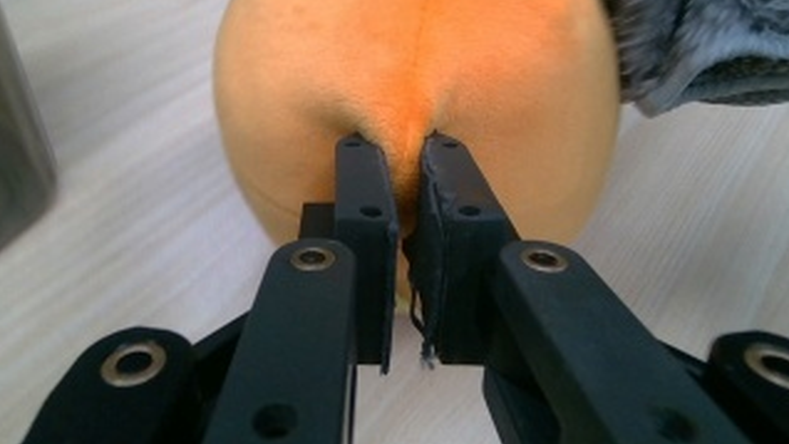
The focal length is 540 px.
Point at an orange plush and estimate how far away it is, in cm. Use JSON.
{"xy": [418, 26], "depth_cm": 10.6}
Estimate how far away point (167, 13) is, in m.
0.302
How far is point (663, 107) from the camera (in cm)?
13.8
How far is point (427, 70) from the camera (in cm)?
10.5
